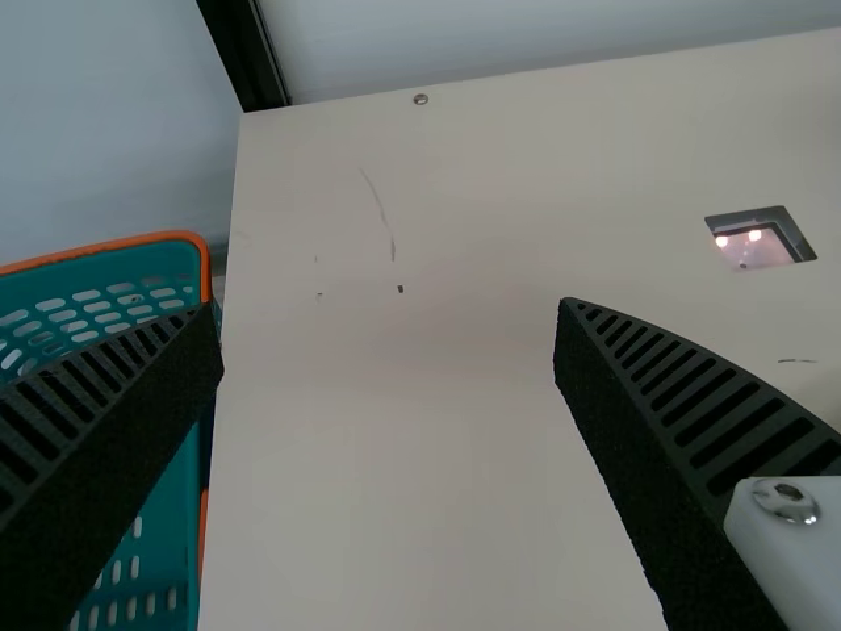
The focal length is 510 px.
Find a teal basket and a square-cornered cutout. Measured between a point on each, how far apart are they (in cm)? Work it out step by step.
Teal basket: pixel (66, 305), depth ≈ 49.5 cm
Square-cornered cutout: pixel (754, 239), depth ≈ 36.8 cm
Gap in the image plane ≈ 59.0 cm
Depth gap = 49.5 − 36.8 = 12.7 cm
Straight-line distance = √(gap in the image plane² + depth gap²) = √(59.0² + 12.7²) = 60.4 cm
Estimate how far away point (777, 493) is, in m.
0.062
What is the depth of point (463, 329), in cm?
34.5
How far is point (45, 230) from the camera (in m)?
0.614
